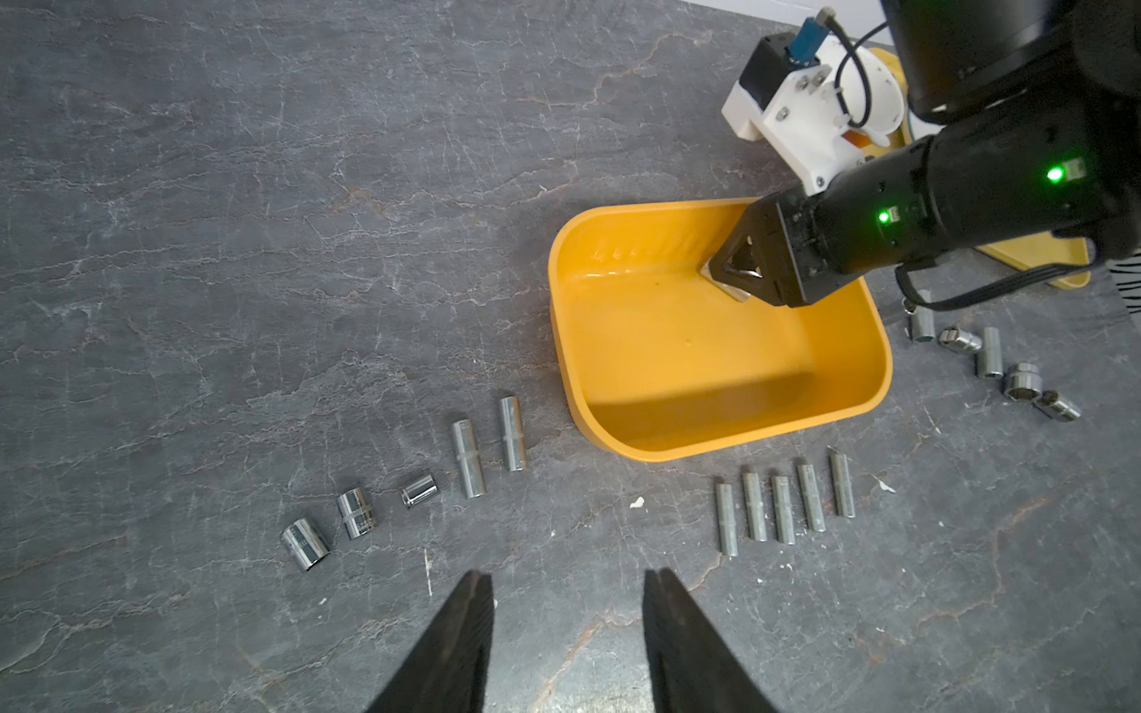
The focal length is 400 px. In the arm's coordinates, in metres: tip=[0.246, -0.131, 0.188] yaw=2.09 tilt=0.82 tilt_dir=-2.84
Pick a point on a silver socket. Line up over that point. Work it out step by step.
Silver socket: pixel (303, 540)
Spot straight below the gripper: (505, 533)
Error right in the picture ≈ -0.118 m
Error up in the picture ≈ -0.001 m
Picture right, in the arm's axes = (cos(yaw), sin(yaw)) = (cos(2.09), sin(2.09)) = (-0.496, 0.868)
Picture up, in the arm's axes = (-sin(yaw), cos(yaw)) = (-0.868, -0.496)
Move = error right * picture right + error up * picture up = -0.118 * (-0.496, 0.868) + (-0.001) * (-0.868, -0.496) = (0.059, -0.102) m
Goal = tip + move = (0.246, -0.131) + (0.059, -0.102) = (0.305, -0.233) m
Distance to move = sqrt(0.059^2 + (-0.102)^2) = 0.118 m
Lined up to begin with (within 0.02 m)? 0.118 >= 0.02, so no
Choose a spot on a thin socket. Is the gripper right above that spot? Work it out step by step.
Thin socket: pixel (461, 429)
Spot straight below the gripper: (505, 533)
Error right in the picture ≈ -0.034 m
Error up in the picture ≈ 0.062 m
Picture right, in the arm's axes = (cos(yaw), sin(yaw)) = (cos(2.09), sin(2.09)) = (-0.496, 0.868)
Picture up, in the arm's axes = (-sin(yaw), cos(yaw)) = (-0.868, -0.496)
Move = error right * picture right + error up * picture up = -0.034 * (-0.496, 0.868) + 0.062 * (-0.868, -0.496) = (-0.037, -0.060) m
Goal = tip + move = (0.246, -0.131) + (-0.037, -0.060) = (0.209, -0.191) m
Distance to move = sqrt((-0.037)^2 + (-0.060)^2) = 0.070 m
Lined up (within 0.02 m)? 0.070 >= 0.02, so no
